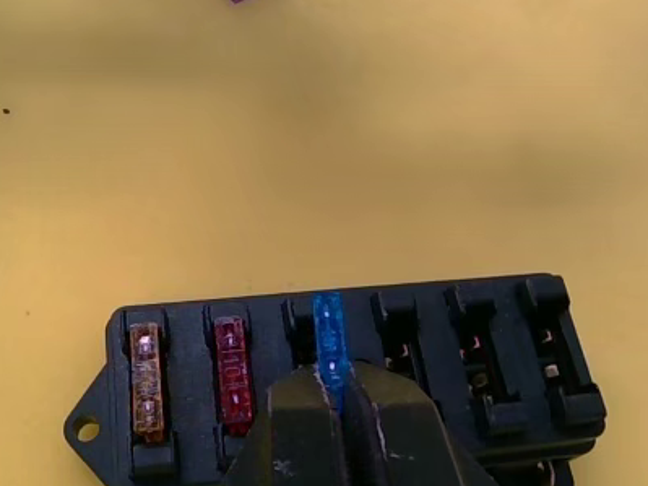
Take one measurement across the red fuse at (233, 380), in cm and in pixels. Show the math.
True size ≈ 2.1 cm
Endpoints: (229, 318), (238, 434)
Apparent size = √((238 − 229)² + (434 − 318)²) = 116 px
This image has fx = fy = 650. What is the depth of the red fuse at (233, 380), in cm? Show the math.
Distance = focal length × true size / apparent size = 650 × 2.1 / 116 = 11.8 cm
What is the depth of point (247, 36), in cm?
17.9
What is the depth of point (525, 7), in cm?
19.9
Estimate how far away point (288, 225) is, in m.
0.156
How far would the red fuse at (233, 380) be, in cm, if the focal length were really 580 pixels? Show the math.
Distance = focal length × true size / apparent size = 580 × 2.1 / 116 = 10.5 cm
